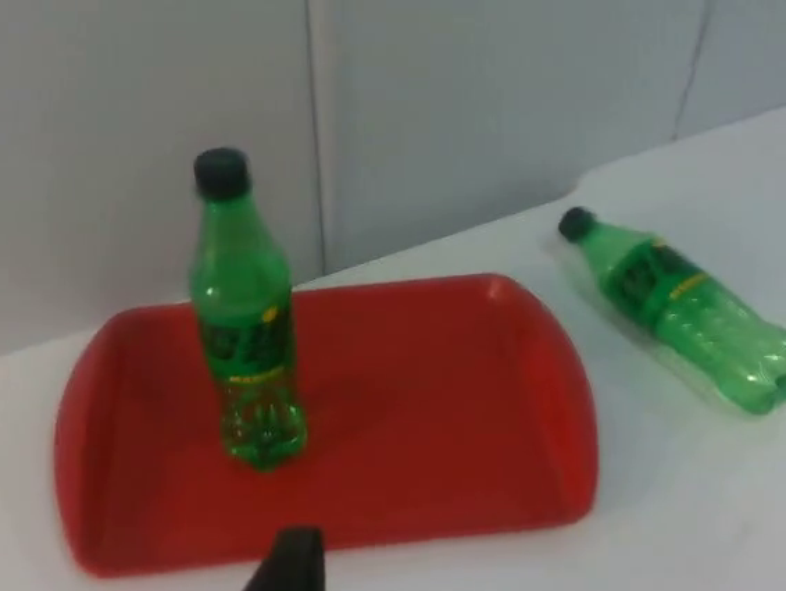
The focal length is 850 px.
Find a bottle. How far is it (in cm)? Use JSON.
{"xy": [654, 285], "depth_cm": 66.8}
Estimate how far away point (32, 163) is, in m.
0.616
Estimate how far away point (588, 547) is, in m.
0.564
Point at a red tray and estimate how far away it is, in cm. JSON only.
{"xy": [447, 397], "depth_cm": 65.7}
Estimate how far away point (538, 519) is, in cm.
57.1
